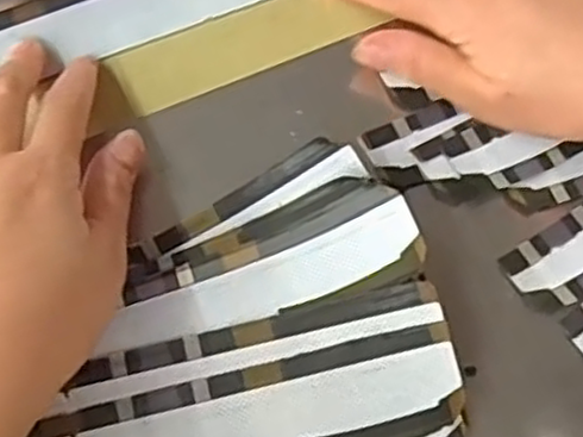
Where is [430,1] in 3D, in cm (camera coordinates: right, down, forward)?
(5.3, -8.3, 31.3)

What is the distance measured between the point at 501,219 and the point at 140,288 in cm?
13.9

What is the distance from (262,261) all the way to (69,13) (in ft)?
0.446

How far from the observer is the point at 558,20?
0.929 ft

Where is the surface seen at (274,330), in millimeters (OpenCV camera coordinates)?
(-6, 39, 294)

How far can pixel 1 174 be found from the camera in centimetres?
27.5

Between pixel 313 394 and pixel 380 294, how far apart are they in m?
0.042

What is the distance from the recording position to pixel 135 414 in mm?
285

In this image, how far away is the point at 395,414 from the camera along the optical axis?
0.938 ft

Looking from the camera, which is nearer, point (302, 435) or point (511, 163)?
point (302, 435)

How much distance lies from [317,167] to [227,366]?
7.9 centimetres

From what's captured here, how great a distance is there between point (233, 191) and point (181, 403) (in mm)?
81

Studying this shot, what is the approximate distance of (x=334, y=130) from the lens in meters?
0.330

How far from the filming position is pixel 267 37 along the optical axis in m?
0.343

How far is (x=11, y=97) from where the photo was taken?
29.3 centimetres

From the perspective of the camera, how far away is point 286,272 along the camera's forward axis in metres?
0.299

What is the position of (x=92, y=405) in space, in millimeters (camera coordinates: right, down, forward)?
(-68, 64, 285)

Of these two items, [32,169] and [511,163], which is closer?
[32,169]

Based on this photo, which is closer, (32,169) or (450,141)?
(32,169)

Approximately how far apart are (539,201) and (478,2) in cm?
8.0

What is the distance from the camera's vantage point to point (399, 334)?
0.946ft
